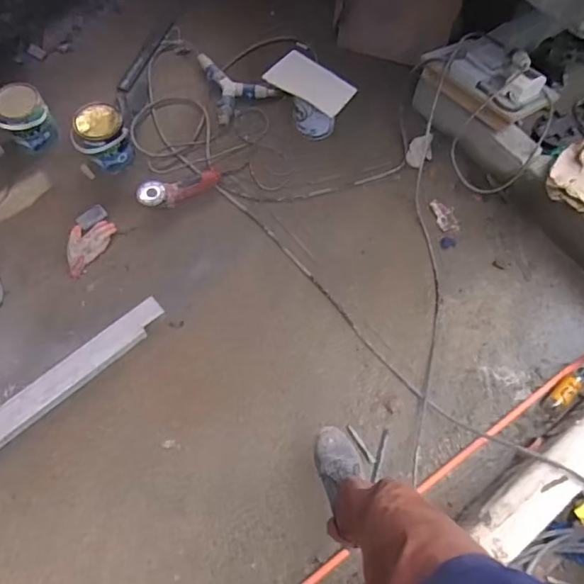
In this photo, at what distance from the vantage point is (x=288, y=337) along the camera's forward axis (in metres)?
1.631

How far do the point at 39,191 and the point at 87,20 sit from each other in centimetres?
83.9

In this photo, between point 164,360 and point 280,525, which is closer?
point 280,525

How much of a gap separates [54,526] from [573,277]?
5.846 ft

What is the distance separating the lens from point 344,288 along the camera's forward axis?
1719mm

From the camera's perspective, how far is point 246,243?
1.767 meters

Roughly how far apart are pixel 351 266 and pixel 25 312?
1090 mm

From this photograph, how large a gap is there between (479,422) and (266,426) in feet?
2.090

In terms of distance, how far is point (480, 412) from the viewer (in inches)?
60.80

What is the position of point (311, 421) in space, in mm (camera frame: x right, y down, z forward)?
(58, 384, 1523)

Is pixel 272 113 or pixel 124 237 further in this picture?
pixel 272 113

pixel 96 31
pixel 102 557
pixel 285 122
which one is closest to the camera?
pixel 102 557

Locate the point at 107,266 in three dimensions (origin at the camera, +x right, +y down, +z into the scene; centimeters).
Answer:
(-62.5, -8.8, 173.5)

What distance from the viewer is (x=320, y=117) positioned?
6.009 feet

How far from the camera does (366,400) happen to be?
1560 mm

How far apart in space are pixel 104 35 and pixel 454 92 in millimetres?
1515

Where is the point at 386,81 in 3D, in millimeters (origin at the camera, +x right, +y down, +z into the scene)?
(362, -805, 1964)

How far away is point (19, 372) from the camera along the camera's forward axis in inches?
62.24

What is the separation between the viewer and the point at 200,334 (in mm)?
1639

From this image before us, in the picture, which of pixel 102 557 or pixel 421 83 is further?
pixel 421 83

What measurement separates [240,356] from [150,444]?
0.369 m

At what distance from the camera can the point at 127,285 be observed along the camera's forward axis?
169.9 cm

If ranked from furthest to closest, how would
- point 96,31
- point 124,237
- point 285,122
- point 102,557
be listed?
point 96,31 > point 285,122 > point 124,237 > point 102,557
